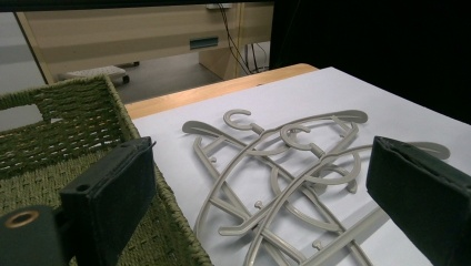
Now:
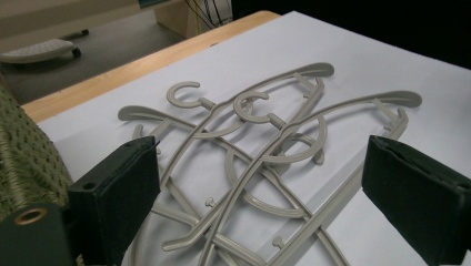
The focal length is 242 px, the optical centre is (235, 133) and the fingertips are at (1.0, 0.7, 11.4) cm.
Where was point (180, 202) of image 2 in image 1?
[233, 202]
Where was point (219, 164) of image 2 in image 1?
[264, 179]
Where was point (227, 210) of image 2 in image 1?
[273, 213]
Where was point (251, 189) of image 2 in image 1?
[292, 202]
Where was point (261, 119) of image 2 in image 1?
[304, 146]
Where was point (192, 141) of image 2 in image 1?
[243, 156]
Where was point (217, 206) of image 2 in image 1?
[265, 208]
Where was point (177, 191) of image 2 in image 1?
[230, 193]
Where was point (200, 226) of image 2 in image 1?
[251, 220]
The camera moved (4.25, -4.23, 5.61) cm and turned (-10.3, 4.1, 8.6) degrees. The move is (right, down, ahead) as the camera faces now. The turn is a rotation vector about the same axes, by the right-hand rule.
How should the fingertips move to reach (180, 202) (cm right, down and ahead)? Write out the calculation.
In image 1: (233, 202)
Lens distortion: small
Corrected for the turn = (233, 202) rotated by (10.3, -4.1, -8.6) degrees = (223, 158)
Disparity in y = 158 - 202 = -44 px
Pixels from centre = 158 - 133 = 25 px
Depth = (focal length * move down - pixels from centre * move ahead) / disparity = (242 * (-4.23) - 25 * 5.61) / (-44) = (-1023.66 - 140.25) / (-44) = -1163.91 / (-44) = 26.5 cm
Right of the camera = (x - centre x) * depth / focal length = (180 - 235) * 26.5 / 242 = -6.0 cm
Down from the camera = (y - centre y) * depth / focal length = (202 - 133) * 26.5 / 242 = 7.6 cm
From the fingertips = (right, down, depth) - fingertips = (-6.0, 7.6, 26.5) - (1.0, 0.7, 11.4) = (-7.0, 6.9, 15.1) cm
Is that point where the fingertips would close? no
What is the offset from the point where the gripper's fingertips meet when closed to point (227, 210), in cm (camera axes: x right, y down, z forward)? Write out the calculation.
In image 1: (273, 213)
Lens distortion: small
Corrected for the turn = (273, 213) rotated by (10.3, -4.1, -8.6) degrees = (262, 162)
Disparity in y = 162 - 210 = -48 px
Pixels from centre = 162 - 133 = 29 px
Depth = (focal length * move down - pixels from centre * move ahead) / disparity = (242 * (-4.23) - 29 * 5.61) / (-48) = (-1023.66 - 162.69) / (-48) = -1186.35 / (-48) = 24.7 cm
Right of the camera = (x - centre x) * depth / focal length = (227 - 235) * 24.7 / 242 = -0.8 cm
Down from the camera = (y - centre y) * depth / focal length = (210 - 133) * 24.7 / 242 = 7.9 cm
From the fingertips = (right, down, depth) - fingertips = (-0.8, 7.9, 24.7) - (1.0, 0.7, 11.4) = (-1.8, 7.2, 13.3) cm
Is that point where the fingertips would close? no
